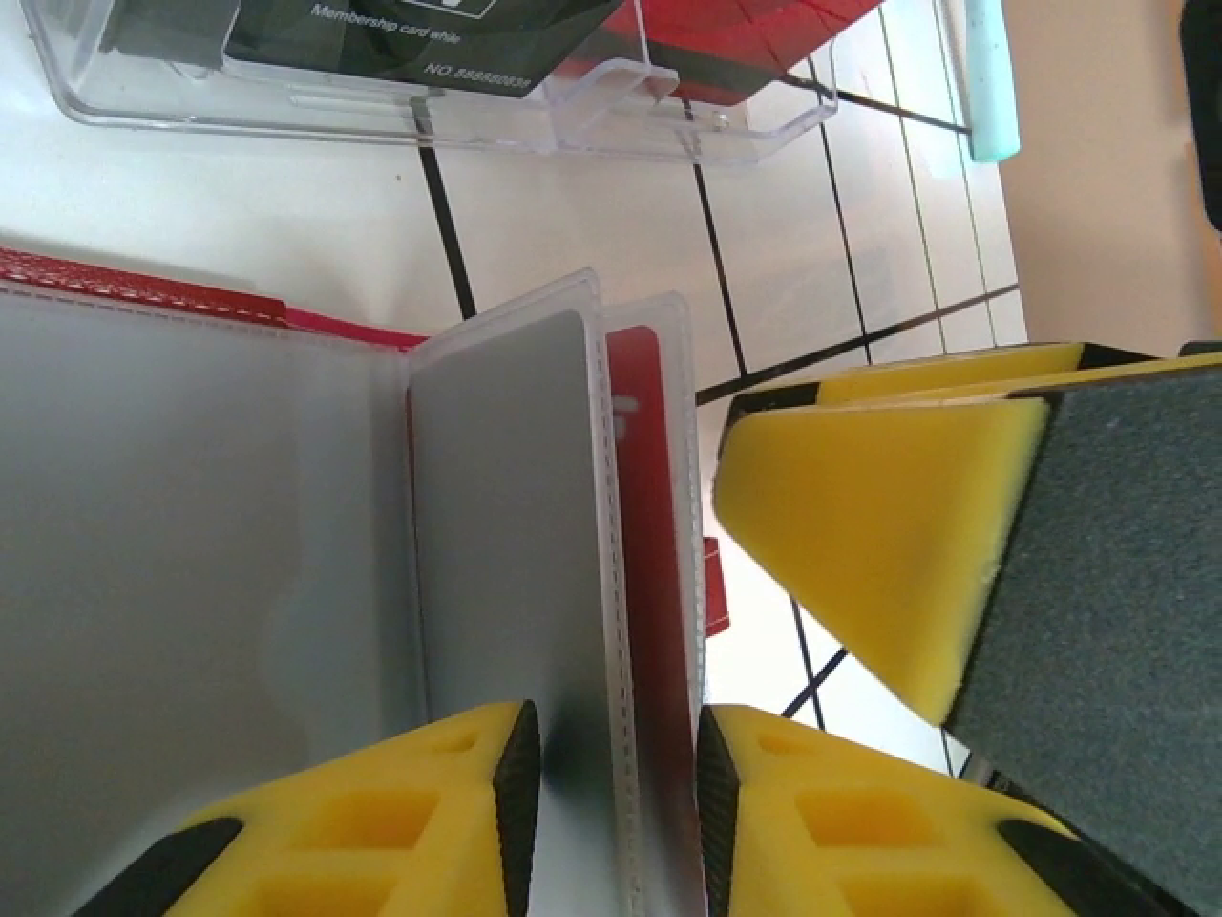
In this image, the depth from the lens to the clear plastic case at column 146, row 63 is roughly 10.8 cm.
